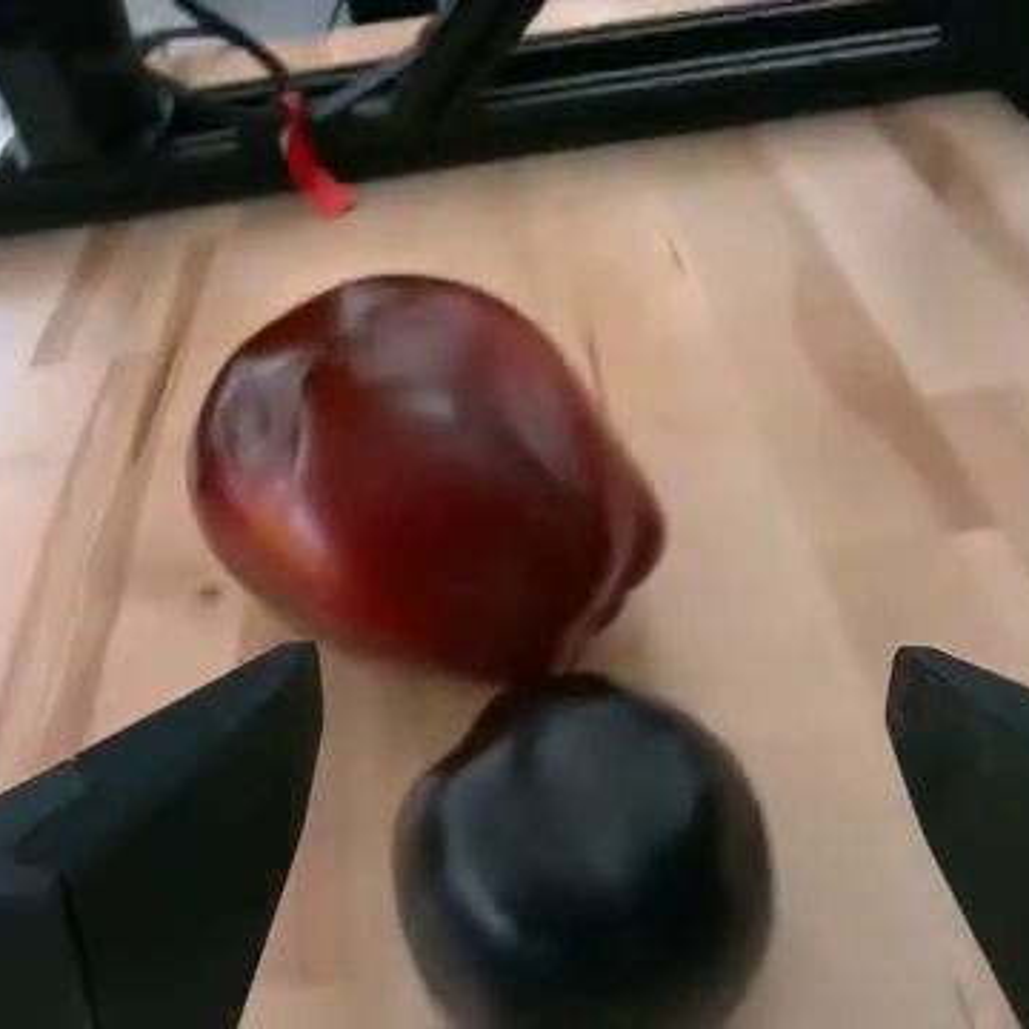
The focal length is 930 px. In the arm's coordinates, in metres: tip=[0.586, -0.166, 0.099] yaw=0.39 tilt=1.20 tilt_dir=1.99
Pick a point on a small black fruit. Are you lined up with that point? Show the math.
Small black fruit: at (578, 853)
Where the gripper would land if lowered vertically: (616, 820)
Offset right in the image ≈ -0.006 m
Offset up in the image ≈ -0.005 m
Image right, in the arm's axes = (cos(yaw), sin(yaw)) = (cos(0.39), sin(0.39)) = (0.925, 0.380)
Image up, in the arm's axes = (-sin(yaw), cos(yaw)) = (-0.380, 0.925)
Move = offset right · image right + offset up · image up = -0.006 · (0.925, 0.380) + (-0.005) · (-0.380, 0.925) = (-0.004, -0.007) m
New position = tip + move = (0.586, -0.166) + (-0.004, -0.007) = (0.582, -0.173) m
Distance to move = √((-0.004)² + (-0.007)²) = 0.008 m
Lined up (within 0.02 m)? 0.008 < 0.02, so yes
